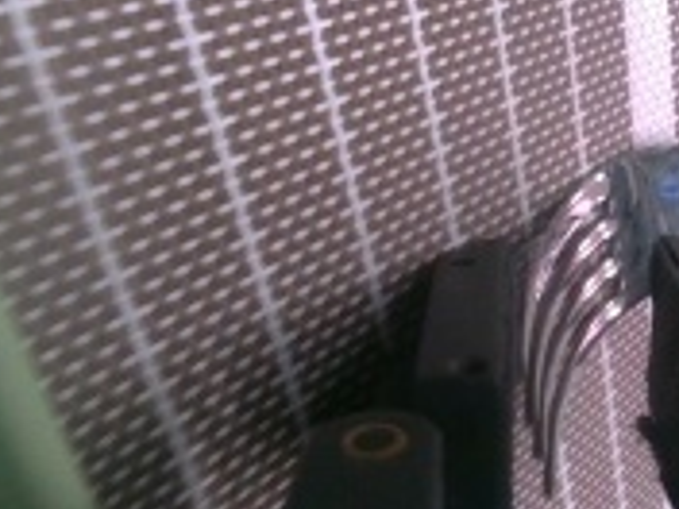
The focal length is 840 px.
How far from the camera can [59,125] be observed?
0.271ft

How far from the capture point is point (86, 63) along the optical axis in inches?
3.27

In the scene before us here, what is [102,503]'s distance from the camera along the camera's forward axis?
92mm

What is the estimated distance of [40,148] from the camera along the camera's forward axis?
82 mm

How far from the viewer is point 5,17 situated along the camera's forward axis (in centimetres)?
7.8

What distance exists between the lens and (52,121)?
82 millimetres

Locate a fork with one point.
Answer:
(619, 252)
